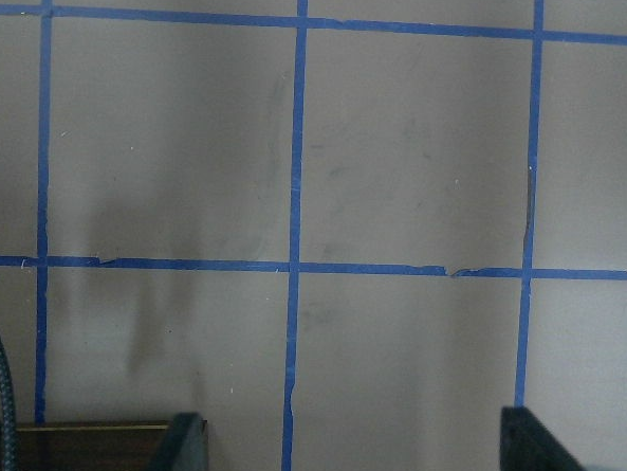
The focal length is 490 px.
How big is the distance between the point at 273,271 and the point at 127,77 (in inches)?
9.24

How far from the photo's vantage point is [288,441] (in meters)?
0.50

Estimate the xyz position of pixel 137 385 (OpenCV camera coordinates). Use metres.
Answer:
(-0.175, 0.150, 0.487)

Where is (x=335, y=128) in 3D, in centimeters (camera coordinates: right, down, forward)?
(2.2, -10.6, 48.8)

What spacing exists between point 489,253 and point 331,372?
0.20m

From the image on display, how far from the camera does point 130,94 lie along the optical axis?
47.5 centimetres

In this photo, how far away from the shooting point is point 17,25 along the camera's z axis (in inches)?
18.34

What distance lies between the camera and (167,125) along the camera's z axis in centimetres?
47.8

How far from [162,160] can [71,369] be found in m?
0.23

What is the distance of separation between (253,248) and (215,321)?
0.270ft

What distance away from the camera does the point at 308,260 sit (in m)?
0.49

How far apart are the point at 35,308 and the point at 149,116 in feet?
0.72

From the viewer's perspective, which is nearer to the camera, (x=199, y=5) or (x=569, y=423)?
(x=199, y=5)

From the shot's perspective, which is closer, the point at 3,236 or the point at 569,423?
the point at 3,236

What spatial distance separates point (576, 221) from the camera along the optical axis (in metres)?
0.51

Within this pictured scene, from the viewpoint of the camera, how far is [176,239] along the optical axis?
0.48 meters

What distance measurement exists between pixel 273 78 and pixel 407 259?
0.733 ft

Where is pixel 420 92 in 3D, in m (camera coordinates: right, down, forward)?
(0.106, -0.142, 0.491)

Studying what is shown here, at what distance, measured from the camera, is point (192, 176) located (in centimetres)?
48.2

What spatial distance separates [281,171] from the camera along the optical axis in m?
0.49
